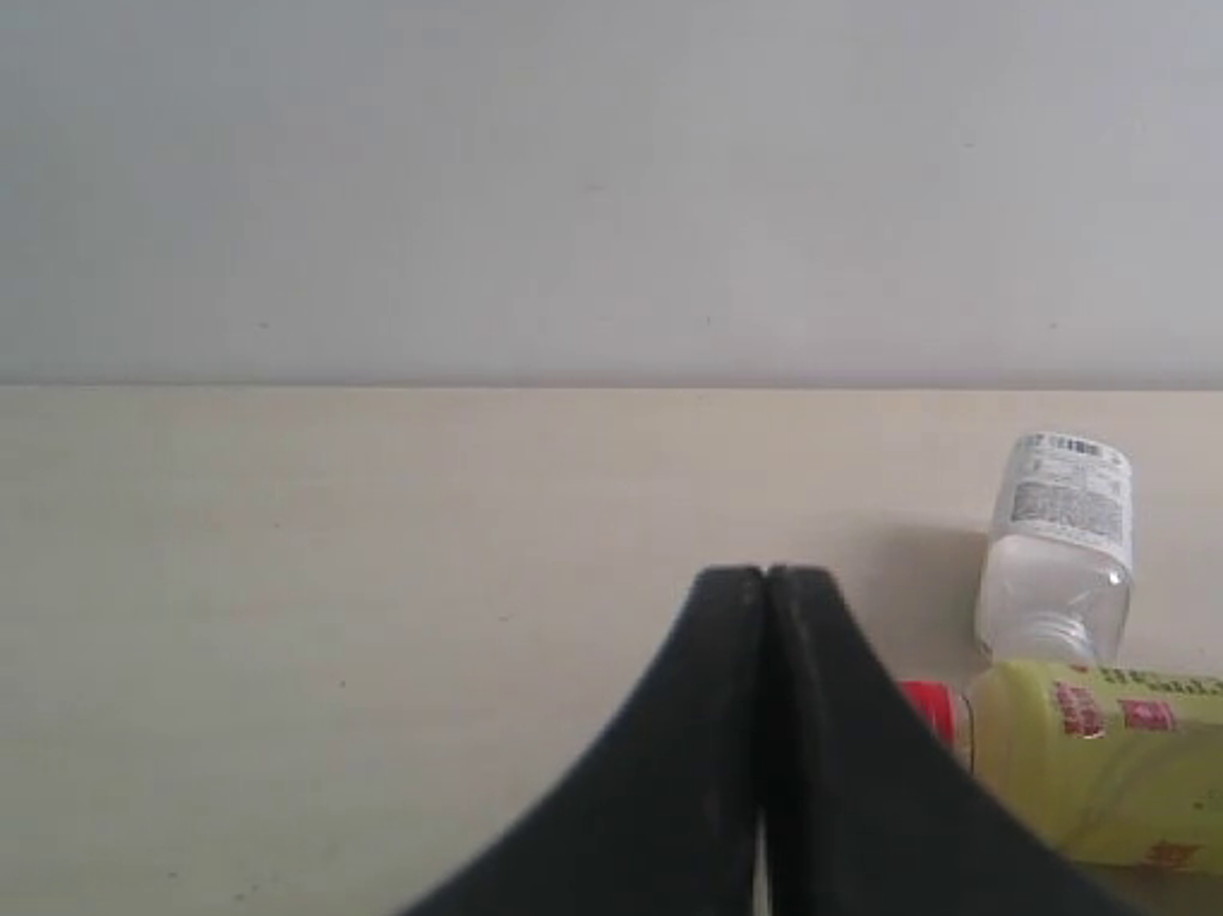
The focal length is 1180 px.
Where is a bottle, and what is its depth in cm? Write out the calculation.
Location: (1190, 775)
Endpoints: (1185, 869), (1204, 679)
Size in pixels = √((1204 − 1185)² + (869 − 679)²) = 191 px
Actual size ≈ 6.1 cm
Depth = focal length × actual size / size in pixels = 1180 × 6.1 / 191 = 37.7 cm
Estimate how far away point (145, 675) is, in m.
0.44
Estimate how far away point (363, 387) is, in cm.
67.9
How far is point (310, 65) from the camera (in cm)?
61.4
